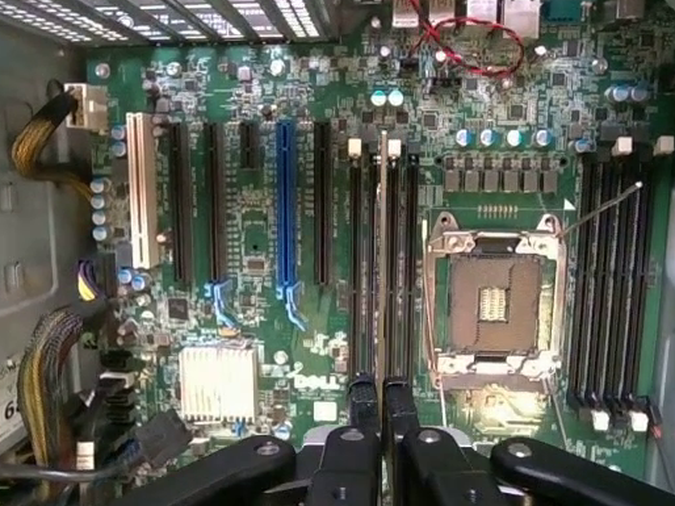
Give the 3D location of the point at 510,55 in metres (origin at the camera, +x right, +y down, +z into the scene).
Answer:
(0.091, -0.104, 0.269)

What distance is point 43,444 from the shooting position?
0.786ft

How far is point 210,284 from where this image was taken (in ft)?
0.95

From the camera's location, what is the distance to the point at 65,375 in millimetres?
294

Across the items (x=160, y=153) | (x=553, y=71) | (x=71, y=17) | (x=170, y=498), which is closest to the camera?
(x=170, y=498)

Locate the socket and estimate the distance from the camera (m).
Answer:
(493, 301), 0.290 m

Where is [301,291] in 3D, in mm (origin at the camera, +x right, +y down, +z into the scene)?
(-21, 22, 299)

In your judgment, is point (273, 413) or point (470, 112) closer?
point (470, 112)

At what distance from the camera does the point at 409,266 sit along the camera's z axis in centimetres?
28.9

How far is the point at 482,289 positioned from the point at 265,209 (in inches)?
5.10

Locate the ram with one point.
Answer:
(382,250)

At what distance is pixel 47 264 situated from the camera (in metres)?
0.27

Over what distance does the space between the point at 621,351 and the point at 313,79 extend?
0.748ft

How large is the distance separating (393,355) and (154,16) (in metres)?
0.21

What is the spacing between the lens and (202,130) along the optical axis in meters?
0.29

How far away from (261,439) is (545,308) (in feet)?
0.74

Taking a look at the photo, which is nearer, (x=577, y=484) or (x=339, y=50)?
(x=577, y=484)

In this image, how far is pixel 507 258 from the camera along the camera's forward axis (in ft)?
0.94

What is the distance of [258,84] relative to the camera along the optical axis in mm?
283
